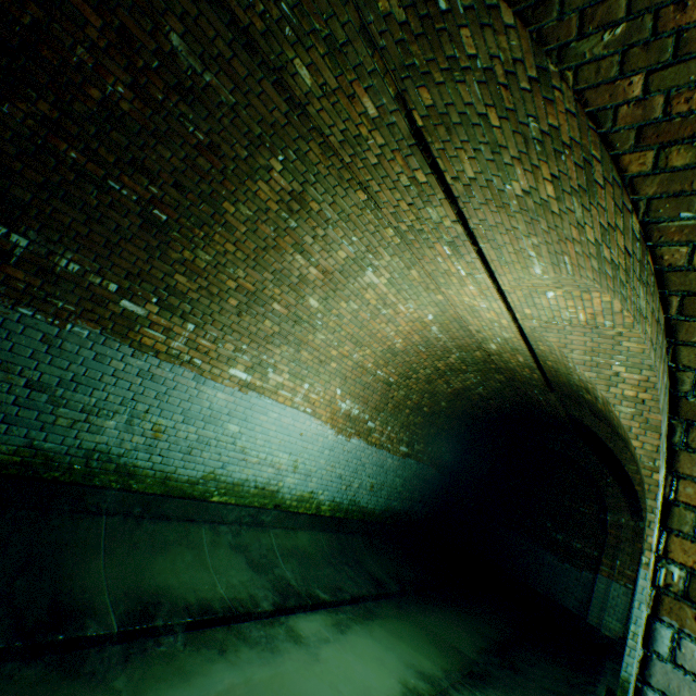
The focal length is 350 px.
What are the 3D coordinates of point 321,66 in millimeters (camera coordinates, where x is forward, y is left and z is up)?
(2562, 196, 2070)

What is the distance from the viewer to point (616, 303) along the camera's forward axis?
3.88 m

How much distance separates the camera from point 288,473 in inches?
237

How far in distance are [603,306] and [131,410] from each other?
5629 mm

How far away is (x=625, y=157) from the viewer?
1406 mm

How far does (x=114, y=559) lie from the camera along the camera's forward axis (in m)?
3.63

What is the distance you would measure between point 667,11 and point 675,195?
2.09ft

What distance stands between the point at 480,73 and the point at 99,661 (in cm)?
497

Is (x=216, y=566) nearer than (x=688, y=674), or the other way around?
(x=688, y=674)

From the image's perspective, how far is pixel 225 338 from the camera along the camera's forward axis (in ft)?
15.5

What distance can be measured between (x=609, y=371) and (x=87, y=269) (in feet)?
21.3

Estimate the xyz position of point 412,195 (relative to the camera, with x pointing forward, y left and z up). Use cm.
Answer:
(343, -64, 150)

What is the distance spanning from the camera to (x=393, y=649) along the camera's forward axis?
4.69 metres

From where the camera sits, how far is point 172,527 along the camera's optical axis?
4.39 meters

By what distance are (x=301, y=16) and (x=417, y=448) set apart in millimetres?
8437

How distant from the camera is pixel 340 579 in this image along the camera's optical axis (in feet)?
18.9

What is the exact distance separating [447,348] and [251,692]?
5608 millimetres

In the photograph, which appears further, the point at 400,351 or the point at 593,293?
the point at 400,351

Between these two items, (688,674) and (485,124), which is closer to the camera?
(688,674)

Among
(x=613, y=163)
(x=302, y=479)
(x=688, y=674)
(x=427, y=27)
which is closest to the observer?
(x=688, y=674)

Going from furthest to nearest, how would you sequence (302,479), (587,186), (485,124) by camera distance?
(302,479), (485,124), (587,186)

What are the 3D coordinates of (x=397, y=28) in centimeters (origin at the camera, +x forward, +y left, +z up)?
(219, -31, 201)

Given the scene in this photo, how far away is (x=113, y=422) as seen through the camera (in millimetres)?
3990
